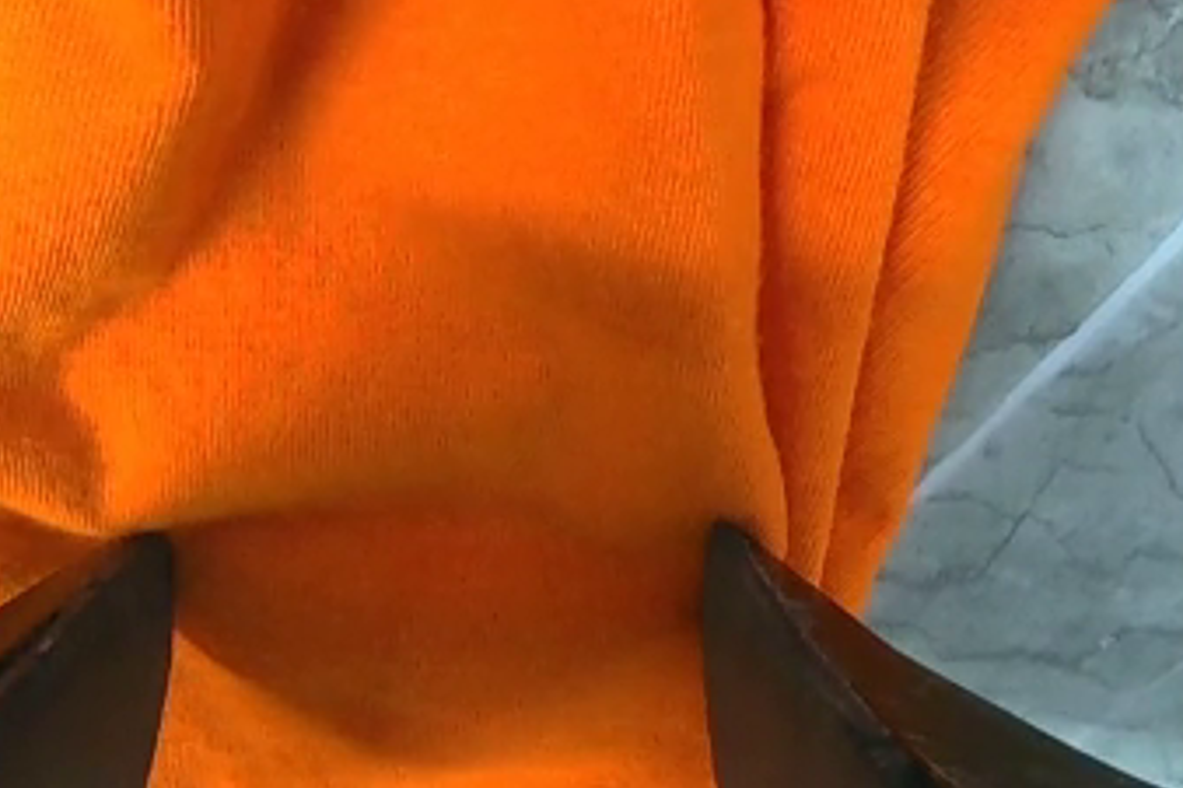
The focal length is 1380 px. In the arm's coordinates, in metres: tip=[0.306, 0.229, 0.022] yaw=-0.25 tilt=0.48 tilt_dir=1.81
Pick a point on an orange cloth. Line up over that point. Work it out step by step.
Orange cloth: pixel (369, 78)
Going straight down, the gripper lands at: (429, 566)
Offset right in the picture ~ -0.003 m
Offset up in the picture ~ 0.053 m
Picture right, in the arm's axes = (cos(yaw), sin(yaw)) = (cos(-0.25), sin(-0.25)) = (0.969, -0.247)
Picture up, in the arm's axes = (-sin(yaw), cos(yaw)) = (0.247, 0.969)
Move = offset right * picture right + offset up * picture up = -0.003 * (0.969, -0.247) + 0.053 * (0.247, 0.969) = (0.010, 0.052) m
New position = tip + move = (0.306, 0.229) + (0.010, 0.052) = (0.316, 0.281) m
Length of the move = sqrt(0.010**2 + 0.052**2) = 0.053 m
Lined up before moving (within 0.02 m)? 0.053 >= 0.02, so no
